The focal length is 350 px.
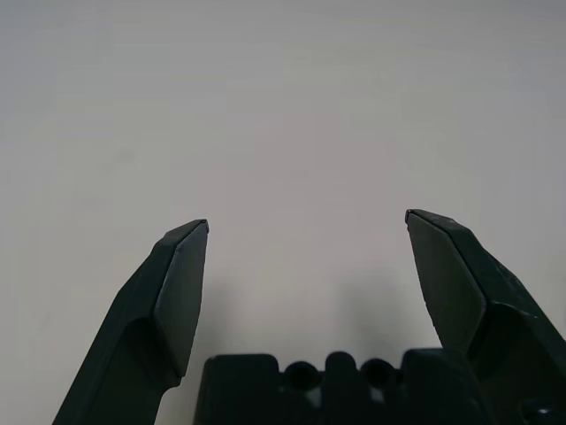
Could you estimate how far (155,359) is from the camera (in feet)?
0.269

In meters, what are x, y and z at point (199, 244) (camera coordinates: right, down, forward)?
(-0.027, 0.010, 0.112)

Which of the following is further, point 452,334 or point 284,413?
point 452,334

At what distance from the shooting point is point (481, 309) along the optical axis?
76mm

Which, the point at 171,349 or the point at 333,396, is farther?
the point at 171,349

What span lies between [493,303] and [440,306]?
0.024m

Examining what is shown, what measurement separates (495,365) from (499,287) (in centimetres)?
1.8

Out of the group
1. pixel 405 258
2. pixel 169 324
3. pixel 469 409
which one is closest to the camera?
pixel 469 409

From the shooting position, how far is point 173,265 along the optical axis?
9.0cm

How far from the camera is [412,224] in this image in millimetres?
116

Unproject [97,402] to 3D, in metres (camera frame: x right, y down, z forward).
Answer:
(-0.033, 0.033, 0.061)

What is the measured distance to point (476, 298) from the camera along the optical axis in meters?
0.078

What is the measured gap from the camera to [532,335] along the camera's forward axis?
68mm

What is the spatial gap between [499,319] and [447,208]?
0.486 ft

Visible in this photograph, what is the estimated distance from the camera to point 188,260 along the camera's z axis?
0.334 feet

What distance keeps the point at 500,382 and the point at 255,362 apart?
0.055m

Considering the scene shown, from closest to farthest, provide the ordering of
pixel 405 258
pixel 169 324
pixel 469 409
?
pixel 469 409, pixel 169 324, pixel 405 258

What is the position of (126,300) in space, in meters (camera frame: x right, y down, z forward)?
(-0.035, 0.020, 0.079)

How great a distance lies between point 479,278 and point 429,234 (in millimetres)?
26

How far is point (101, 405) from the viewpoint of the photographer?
0.062 meters

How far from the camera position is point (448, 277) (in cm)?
9.2

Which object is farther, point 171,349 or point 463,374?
point 171,349
